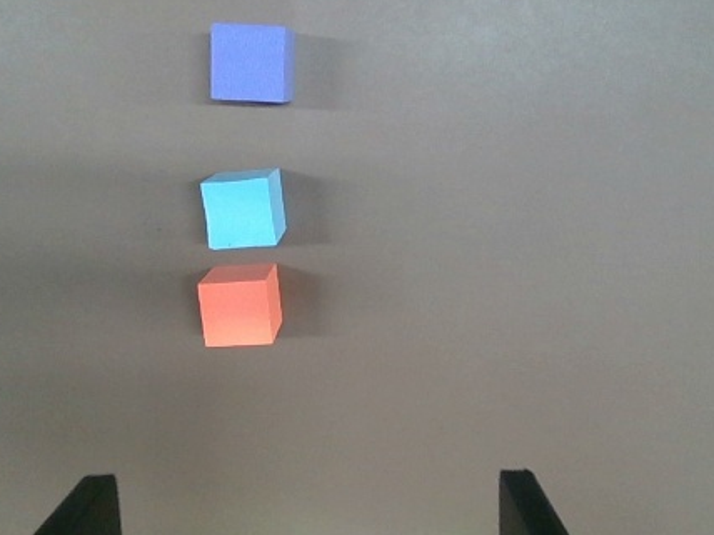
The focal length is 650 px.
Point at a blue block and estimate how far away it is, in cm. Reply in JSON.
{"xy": [251, 54], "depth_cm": 51.7}
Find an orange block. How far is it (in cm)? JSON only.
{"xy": [239, 294], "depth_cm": 57.1}
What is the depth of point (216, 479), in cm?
68.4
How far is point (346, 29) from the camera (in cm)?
56.7
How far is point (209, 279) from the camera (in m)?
0.585
